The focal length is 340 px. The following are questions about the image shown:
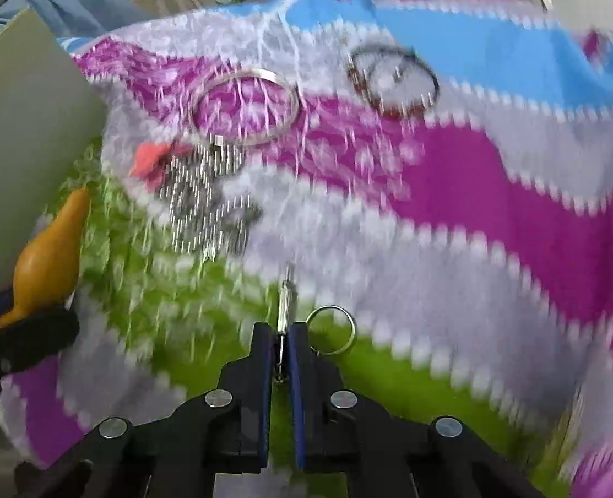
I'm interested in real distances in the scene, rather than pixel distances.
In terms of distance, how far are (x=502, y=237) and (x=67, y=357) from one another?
0.195m

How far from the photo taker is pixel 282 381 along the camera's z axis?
0.368 feet

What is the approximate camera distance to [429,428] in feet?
0.227

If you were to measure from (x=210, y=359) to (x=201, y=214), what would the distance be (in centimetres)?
6.7

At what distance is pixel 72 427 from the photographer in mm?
108

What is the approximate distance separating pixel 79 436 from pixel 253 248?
4.65 inches

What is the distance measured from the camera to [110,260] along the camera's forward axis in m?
0.141

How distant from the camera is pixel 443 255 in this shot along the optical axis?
127 mm

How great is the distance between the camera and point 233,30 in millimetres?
208

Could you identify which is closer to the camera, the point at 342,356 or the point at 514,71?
the point at 342,356

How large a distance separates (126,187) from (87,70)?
0.131 m

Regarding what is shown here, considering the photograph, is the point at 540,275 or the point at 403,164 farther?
the point at 403,164

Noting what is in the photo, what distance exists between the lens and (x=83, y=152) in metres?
0.183

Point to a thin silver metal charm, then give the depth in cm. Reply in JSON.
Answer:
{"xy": [287, 296], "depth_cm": 13.0}

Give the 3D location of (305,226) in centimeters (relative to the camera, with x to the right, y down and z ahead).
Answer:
(0.0, -1.0, 14.6)

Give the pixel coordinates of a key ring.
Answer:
[333,327]

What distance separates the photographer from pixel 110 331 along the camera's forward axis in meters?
0.127

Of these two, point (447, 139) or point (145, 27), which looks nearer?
point (447, 139)

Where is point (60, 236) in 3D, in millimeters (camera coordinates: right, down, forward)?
(-101, -5, 113)
